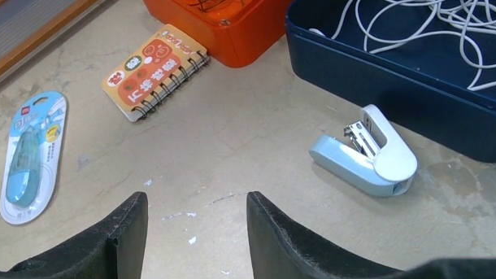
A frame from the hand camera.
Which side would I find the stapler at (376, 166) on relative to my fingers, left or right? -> right
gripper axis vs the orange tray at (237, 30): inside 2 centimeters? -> no
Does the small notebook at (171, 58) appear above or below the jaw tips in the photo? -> above
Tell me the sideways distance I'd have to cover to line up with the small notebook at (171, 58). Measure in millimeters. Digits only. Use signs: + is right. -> -29
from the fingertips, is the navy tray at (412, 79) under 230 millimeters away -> yes
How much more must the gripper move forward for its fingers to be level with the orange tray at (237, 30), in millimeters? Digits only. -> 200
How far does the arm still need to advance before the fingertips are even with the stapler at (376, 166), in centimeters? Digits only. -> 6.1
